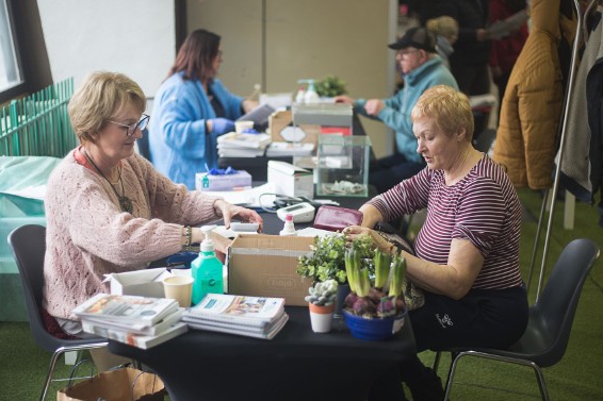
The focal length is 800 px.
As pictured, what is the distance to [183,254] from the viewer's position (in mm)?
2603

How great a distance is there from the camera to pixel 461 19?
692cm

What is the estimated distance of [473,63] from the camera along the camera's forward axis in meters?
6.92

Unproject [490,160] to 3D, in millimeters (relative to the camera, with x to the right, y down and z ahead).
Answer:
(622, -133, 2624)

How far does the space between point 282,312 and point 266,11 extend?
17.1 feet

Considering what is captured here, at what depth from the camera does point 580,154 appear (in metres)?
3.67

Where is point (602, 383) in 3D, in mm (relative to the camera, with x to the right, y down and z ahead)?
(1288, 784, 3406)

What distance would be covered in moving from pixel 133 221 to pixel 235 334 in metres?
0.58

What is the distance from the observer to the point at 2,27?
529 centimetres

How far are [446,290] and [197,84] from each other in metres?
2.88

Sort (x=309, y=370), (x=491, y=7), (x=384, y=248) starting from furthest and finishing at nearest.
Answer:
(x=491, y=7)
(x=384, y=248)
(x=309, y=370)

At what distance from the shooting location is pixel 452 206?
2602 millimetres

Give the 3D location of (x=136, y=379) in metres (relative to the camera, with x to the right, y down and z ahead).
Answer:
(-0.57, 0.62, 2.76)

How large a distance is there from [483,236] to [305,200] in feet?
3.33

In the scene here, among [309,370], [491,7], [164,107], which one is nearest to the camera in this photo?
[309,370]

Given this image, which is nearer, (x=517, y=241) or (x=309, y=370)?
(x=309, y=370)

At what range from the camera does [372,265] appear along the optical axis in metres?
2.25

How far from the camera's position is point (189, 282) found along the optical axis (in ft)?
6.98

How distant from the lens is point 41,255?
2.68 meters

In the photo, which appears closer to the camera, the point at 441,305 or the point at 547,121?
the point at 441,305

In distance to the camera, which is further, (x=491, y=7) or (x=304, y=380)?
(x=491, y=7)

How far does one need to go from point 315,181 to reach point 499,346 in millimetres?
1371

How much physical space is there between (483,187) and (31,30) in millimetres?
4147
